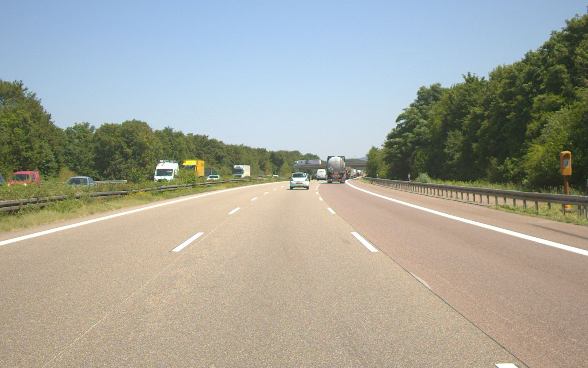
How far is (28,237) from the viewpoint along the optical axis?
23805 mm

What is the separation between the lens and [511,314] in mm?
11251

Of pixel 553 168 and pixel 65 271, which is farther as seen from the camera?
pixel 553 168

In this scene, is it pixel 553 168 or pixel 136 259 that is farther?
pixel 553 168

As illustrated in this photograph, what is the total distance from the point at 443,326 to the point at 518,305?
205 cm

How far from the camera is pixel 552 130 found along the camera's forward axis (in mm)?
57840

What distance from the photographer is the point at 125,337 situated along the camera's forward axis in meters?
9.59

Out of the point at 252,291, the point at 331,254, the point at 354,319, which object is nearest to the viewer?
the point at 354,319

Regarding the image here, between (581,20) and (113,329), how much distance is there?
6651 centimetres

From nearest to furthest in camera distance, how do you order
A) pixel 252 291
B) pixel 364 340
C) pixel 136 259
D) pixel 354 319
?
pixel 364 340, pixel 354 319, pixel 252 291, pixel 136 259

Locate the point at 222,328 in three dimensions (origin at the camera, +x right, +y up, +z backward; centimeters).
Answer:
(-68, -143, -1023)

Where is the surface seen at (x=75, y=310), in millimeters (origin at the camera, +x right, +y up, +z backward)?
(-2382, -1417, -11520)

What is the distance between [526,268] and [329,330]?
7.37 metres

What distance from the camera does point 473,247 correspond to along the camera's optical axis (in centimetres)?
2104

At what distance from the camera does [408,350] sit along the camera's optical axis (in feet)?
29.4

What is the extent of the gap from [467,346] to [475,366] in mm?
946

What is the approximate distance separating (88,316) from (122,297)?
169 centimetres

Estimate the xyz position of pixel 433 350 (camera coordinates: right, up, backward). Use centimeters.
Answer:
(121, -144, -899)

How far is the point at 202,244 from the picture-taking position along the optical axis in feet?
70.9

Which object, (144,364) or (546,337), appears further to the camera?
(546,337)

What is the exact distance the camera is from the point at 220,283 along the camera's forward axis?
14.3m

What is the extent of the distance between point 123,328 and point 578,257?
11.0m

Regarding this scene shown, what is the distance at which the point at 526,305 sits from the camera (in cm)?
1200
